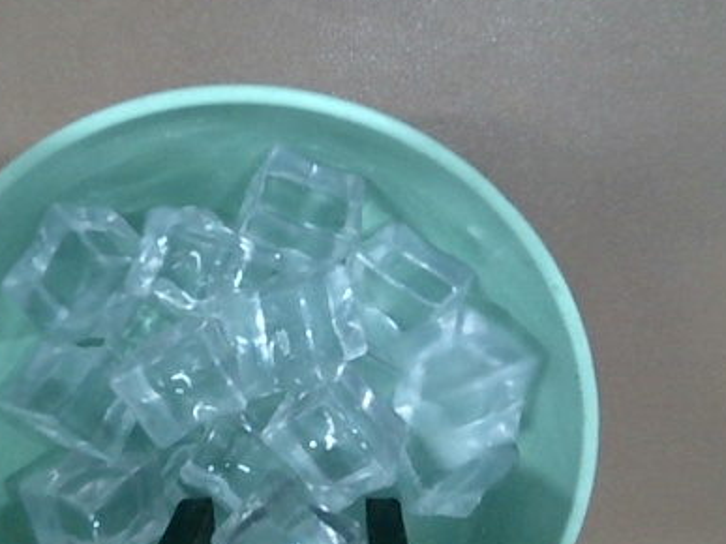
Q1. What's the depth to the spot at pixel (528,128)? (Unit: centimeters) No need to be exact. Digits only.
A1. 18

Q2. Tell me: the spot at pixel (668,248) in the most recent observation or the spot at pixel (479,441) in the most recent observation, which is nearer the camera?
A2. spot at pixel (479,441) in the most recent observation

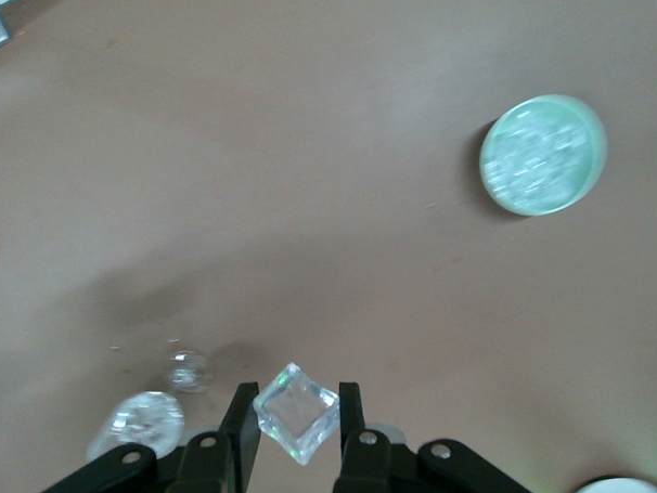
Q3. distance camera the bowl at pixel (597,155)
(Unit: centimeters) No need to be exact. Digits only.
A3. 48

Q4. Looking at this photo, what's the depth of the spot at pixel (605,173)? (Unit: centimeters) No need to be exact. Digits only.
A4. 54

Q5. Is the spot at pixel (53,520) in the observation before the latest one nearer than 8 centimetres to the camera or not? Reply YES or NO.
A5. NO

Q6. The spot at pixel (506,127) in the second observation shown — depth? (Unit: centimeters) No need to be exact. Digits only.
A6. 50

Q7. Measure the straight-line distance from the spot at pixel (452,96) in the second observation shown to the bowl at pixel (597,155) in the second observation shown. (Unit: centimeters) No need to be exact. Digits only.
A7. 18

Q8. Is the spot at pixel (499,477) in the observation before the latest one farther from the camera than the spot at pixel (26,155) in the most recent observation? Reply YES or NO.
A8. NO

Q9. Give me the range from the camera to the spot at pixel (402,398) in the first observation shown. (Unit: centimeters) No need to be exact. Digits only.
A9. 16

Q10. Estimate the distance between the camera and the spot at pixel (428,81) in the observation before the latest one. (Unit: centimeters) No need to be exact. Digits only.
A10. 18

